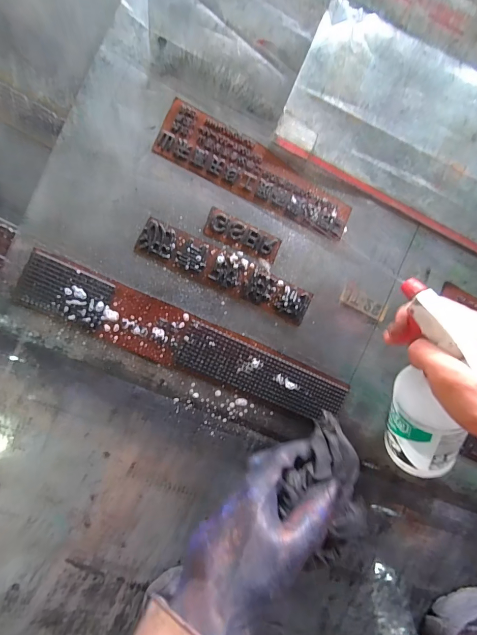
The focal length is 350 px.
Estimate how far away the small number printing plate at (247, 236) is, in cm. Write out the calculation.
Edges: (206, 220), (277, 251)
Actual size ≈ 8.9 cm
Size in the image = sqrt((277 - 206)^2 + (251 - 220)^2) = 77 px
Distance = focal length * actual size / size in the image = 350 * 8.9 / 77 = 40.5 cm
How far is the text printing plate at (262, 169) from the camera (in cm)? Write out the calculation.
Edges: (161, 124), (348, 221)
Actual size ≈ 24.1 cm
Size in the image = sqrt((348 - 161)^2 + (221 - 124)^2) = 211 px
Distance = focal length * actual size / size in the image = 350 * 24.1 / 211 = 40.0 cm
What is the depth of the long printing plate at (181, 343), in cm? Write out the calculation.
Edges: (21, 271), (339, 412)
Actual size ≈ 39.6 cm
Size in the image = sqrt((339 - 21)^2 + (412 - 271)^2) = 348 px
Distance = focal length * actual size / size in the image = 350 * 39.6 / 348 = 39.8 cm
